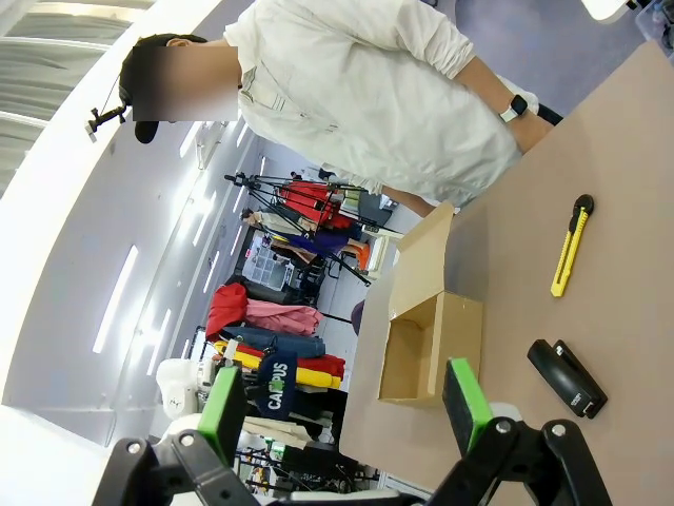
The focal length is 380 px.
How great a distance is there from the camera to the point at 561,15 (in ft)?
5.508

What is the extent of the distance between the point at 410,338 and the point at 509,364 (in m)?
0.310

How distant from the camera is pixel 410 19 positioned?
539 millimetres

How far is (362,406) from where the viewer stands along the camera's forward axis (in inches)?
42.14

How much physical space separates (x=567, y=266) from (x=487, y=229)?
0.865 feet

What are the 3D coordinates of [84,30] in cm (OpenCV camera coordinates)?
(-218.8, -198.5, 233.7)

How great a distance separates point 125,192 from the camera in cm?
308.8

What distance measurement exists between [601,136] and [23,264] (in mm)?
2685

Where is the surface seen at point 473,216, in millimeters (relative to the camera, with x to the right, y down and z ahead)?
(289, -92, 775)

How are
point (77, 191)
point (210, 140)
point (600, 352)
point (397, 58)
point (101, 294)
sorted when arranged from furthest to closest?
point (210, 140) → point (101, 294) → point (77, 191) → point (397, 58) → point (600, 352)

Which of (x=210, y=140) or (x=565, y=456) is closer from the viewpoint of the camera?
(x=565, y=456)

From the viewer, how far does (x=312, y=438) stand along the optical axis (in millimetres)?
2193

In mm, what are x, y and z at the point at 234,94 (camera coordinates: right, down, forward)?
(-206, -330, 694)

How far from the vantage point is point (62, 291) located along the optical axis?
88.58 inches

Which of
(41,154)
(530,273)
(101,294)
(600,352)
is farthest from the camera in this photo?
(101,294)

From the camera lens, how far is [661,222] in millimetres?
313

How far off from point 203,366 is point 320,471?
2.444m

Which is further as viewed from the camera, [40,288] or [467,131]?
[40,288]

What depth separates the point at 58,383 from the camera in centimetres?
225.8

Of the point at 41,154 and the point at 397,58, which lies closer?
the point at 397,58

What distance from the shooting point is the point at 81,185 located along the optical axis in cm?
223.4

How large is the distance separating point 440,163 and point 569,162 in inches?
10.90

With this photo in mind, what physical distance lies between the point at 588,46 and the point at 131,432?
6.150m
